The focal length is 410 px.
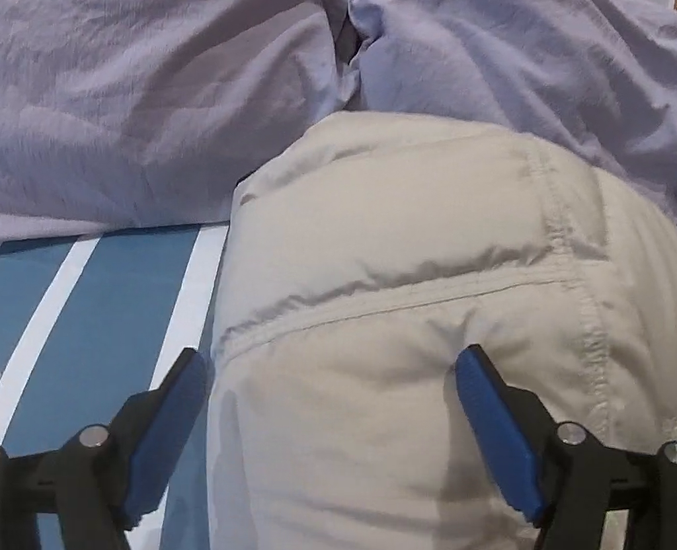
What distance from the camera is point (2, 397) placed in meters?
0.215

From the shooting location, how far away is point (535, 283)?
0.412 ft

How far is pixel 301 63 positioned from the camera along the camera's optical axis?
33.5 centimetres

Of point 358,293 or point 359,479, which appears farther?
point 358,293

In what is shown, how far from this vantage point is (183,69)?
0.966 ft

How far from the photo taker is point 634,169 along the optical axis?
1.225 ft

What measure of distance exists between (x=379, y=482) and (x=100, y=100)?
34.4 centimetres

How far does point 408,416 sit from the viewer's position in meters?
0.113

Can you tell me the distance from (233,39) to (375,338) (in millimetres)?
309

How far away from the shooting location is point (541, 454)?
73 millimetres

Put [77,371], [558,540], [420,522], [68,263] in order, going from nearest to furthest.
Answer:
[558,540]
[420,522]
[77,371]
[68,263]

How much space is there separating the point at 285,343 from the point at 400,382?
0.124ft

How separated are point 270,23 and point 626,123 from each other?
0.385 metres

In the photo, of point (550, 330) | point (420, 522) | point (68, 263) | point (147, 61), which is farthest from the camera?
point (68, 263)

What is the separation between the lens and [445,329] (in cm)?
12.1

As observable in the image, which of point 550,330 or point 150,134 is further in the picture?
point 150,134

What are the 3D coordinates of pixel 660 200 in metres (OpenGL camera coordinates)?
(0.402, 0.085, -0.382)

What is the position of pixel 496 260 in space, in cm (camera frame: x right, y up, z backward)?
(5.3, 0.5, -12.9)

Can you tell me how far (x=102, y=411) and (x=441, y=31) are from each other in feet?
1.341

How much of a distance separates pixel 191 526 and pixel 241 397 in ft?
0.409

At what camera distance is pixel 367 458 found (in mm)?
107

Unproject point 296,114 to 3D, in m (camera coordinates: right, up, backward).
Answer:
(-0.038, 0.146, -0.351)

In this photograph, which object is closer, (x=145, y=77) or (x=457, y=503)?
(x=457, y=503)
